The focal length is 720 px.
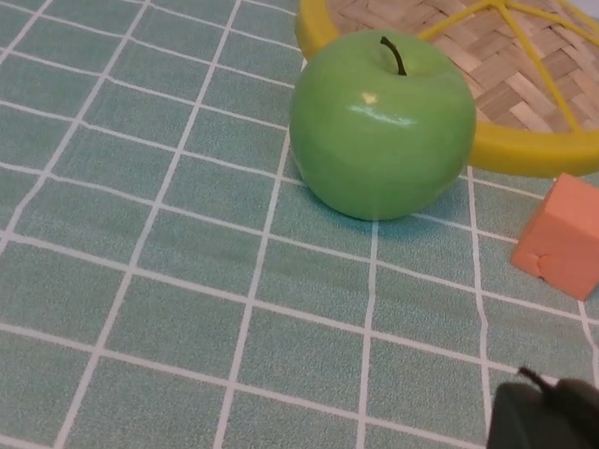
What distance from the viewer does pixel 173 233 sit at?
29.6cm

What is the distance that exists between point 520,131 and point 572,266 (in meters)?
0.090

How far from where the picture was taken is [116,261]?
0.277 m

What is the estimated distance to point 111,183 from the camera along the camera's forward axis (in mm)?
308

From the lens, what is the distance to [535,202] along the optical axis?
37.5 cm

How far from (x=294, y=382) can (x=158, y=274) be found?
0.068 m

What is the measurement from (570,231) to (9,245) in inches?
8.98

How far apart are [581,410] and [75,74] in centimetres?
31.2

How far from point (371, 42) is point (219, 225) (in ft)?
0.326

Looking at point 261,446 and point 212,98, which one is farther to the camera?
point 212,98

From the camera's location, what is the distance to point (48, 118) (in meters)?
0.328

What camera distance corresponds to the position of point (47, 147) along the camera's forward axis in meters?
0.314

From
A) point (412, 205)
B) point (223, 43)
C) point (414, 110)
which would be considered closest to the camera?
point (414, 110)

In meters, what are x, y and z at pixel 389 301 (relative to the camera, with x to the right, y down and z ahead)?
(0.037, 0.032, 0.299)

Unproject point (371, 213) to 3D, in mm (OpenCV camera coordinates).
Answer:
(31, -5, 315)

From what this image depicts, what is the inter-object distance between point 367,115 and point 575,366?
0.133 meters

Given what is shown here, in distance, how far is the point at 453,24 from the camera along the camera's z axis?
1.388 feet

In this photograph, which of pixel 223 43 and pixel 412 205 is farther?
pixel 223 43

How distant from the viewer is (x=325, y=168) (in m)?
0.303

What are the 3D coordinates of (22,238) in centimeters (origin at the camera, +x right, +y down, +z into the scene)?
(-10.7, 0.5, 27.4)

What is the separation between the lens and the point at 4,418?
220mm

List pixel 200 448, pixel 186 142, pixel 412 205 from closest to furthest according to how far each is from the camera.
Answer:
pixel 200 448
pixel 412 205
pixel 186 142
